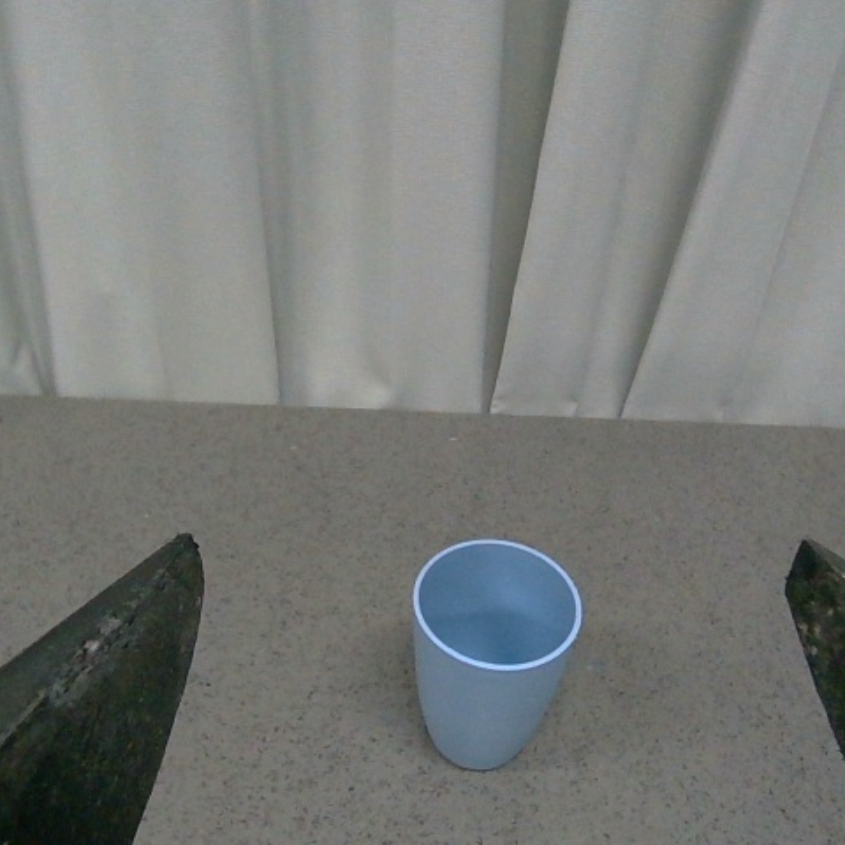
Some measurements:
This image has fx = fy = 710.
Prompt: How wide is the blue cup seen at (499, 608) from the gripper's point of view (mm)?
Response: 70 mm

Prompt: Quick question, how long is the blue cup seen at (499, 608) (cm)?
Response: Somewhere around 11.2 cm.

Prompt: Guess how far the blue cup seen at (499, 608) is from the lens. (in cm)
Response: Estimated at 38.0 cm.

